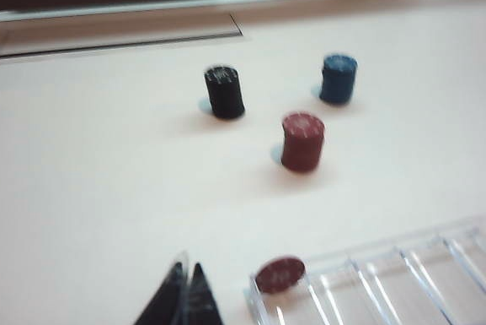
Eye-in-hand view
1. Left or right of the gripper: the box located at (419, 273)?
Right
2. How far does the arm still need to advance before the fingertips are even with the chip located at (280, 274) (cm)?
12.4 centimeters
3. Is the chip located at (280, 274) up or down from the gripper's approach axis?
Down
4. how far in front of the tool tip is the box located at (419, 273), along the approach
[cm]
14.5 centimeters
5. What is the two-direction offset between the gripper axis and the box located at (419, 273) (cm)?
Right by 16.1 centimeters, down by 16.9 centimeters
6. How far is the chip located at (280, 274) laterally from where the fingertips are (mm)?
Right by 48 millimeters
